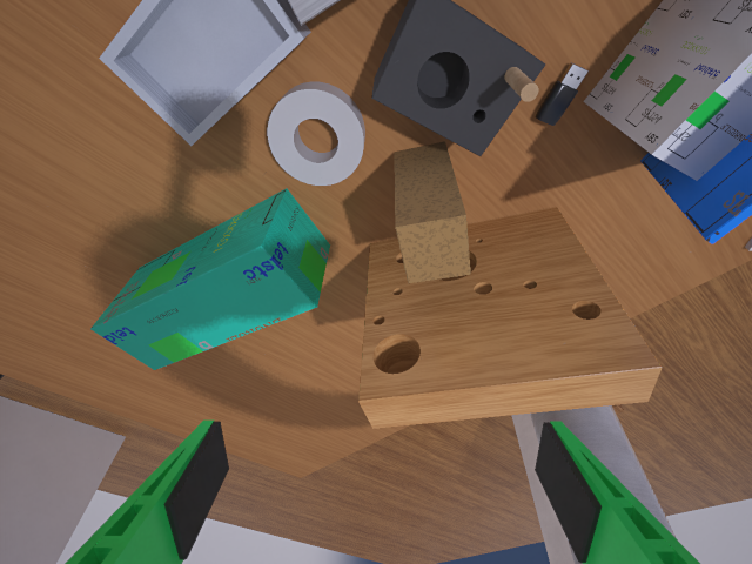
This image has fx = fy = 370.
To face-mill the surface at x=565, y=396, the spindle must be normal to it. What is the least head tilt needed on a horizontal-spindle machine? Approx. 90°
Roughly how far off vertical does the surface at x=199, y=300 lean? Approx. 90°
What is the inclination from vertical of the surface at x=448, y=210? Approx. 0°
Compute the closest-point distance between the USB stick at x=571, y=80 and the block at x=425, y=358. Approx. 7 centimeters
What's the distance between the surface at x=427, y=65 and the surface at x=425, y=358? Approx. 18 centimeters
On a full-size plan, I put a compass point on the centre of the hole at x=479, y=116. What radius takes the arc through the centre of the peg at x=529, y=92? Approx. 3 centimeters
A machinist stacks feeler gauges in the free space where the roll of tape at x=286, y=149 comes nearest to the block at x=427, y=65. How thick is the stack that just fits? Approx. 2 centimeters
